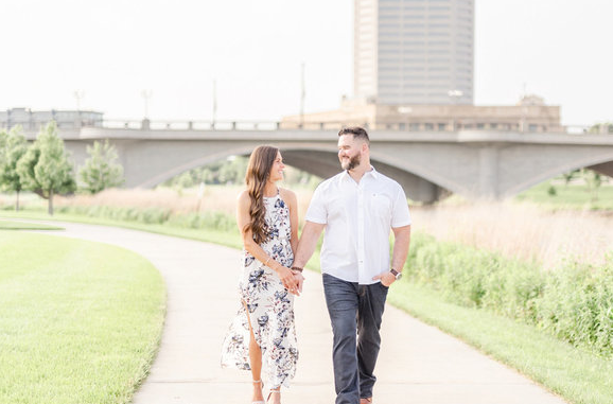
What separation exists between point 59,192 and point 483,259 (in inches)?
1414

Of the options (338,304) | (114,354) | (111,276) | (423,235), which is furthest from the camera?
(423,235)

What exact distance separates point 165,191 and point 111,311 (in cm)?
3199

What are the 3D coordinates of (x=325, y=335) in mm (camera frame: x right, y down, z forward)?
(203, 1464, 9497)

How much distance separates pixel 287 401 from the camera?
6.43m

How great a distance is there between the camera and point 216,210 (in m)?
33.1

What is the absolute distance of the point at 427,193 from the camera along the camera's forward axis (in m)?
64.7

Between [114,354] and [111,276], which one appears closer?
[114,354]

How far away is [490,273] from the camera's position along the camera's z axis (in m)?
12.9

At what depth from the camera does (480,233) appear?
16.6 m

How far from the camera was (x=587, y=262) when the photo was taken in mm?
11043

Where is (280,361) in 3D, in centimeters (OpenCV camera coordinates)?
(-17, 107, 585)

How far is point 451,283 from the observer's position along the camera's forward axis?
13794mm

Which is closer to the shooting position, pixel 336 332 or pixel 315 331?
pixel 336 332

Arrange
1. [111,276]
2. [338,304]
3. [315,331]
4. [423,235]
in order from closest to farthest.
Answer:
[338,304], [315,331], [111,276], [423,235]

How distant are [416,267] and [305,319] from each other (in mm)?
5707

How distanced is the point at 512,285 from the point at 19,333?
6.17m

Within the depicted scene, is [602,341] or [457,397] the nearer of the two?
[457,397]

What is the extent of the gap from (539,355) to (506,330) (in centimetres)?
163

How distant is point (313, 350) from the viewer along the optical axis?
28.2ft

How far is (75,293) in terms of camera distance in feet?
40.8

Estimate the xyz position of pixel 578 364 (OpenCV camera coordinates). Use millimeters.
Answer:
(2465, 1470, 7751)

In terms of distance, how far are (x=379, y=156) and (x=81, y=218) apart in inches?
895
